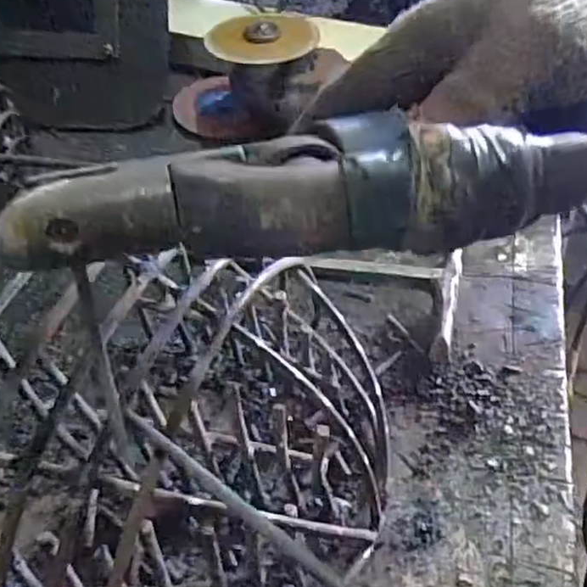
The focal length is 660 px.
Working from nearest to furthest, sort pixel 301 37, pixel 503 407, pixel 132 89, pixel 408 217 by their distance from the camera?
pixel 408 217 < pixel 503 407 < pixel 301 37 < pixel 132 89

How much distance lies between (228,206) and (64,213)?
4.7 centimetres

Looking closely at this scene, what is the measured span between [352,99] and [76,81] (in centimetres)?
42.6

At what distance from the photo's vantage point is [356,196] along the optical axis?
174mm

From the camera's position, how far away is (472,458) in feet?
1.196

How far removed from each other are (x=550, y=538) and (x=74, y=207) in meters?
0.278

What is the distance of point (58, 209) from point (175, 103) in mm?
457

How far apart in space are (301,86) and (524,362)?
0.900 feet

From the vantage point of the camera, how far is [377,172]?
176 millimetres

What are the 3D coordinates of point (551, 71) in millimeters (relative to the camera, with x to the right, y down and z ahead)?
(88, -75, 218)

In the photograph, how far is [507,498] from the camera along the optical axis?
345 millimetres

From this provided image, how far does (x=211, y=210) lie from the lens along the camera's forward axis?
0.177 metres

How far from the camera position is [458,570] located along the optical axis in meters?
0.324

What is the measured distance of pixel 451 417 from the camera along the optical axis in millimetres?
385

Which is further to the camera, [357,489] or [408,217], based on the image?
[357,489]

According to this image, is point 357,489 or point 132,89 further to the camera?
point 132,89

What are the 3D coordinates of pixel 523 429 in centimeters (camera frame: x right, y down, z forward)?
(12.9, 7.6, 37.0)

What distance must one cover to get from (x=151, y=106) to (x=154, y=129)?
0.074 feet

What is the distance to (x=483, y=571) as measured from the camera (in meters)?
0.322

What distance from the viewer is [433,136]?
17.7 cm

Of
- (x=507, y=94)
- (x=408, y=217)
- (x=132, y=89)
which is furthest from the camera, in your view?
(x=132, y=89)

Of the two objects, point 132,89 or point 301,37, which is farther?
point 132,89

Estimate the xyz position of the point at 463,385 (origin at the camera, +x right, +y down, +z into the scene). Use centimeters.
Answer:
(10.3, 5.5, 39.8)
